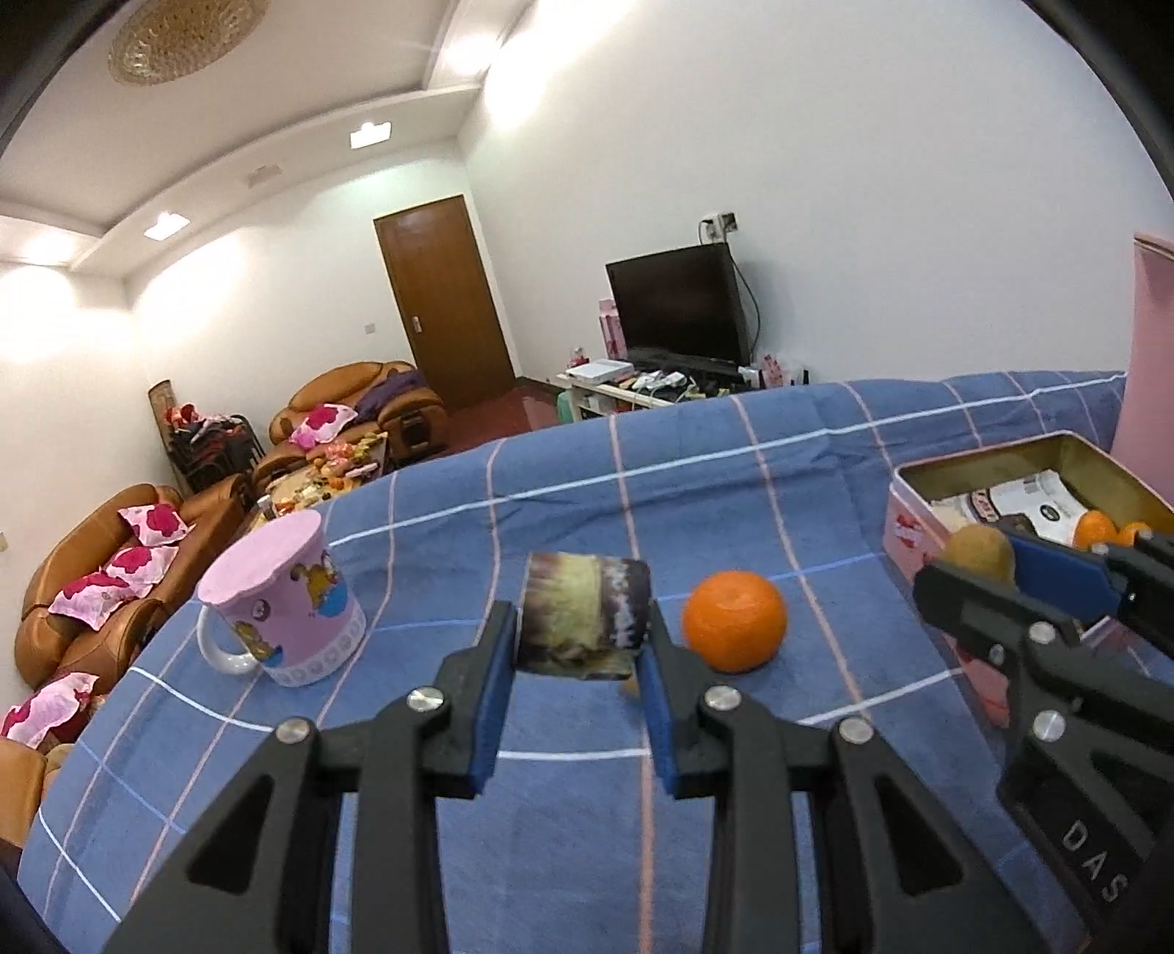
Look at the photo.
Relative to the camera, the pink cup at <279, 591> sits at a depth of 21.0 centimetres.
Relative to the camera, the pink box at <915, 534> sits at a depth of 18.0 centimetres.
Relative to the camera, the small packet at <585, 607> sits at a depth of 10.1 centimetres.
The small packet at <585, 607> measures 2.9 centimetres across.
